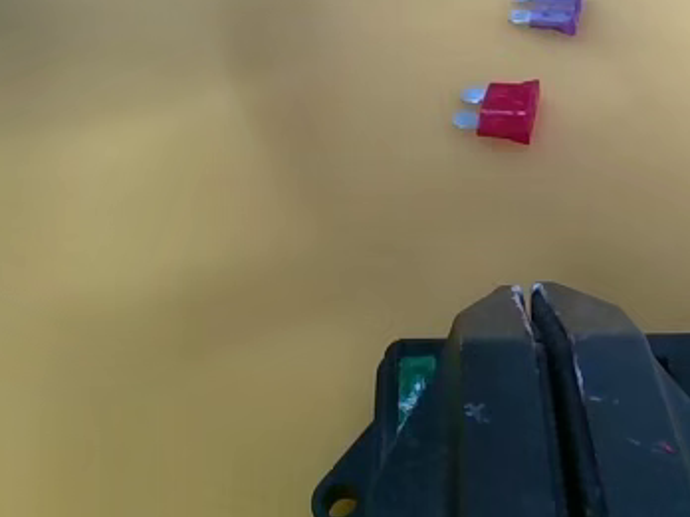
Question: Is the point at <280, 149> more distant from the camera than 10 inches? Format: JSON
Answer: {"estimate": false}

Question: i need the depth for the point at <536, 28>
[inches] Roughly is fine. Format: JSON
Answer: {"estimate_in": 8}

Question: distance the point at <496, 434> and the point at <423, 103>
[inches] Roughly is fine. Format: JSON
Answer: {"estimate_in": 6}

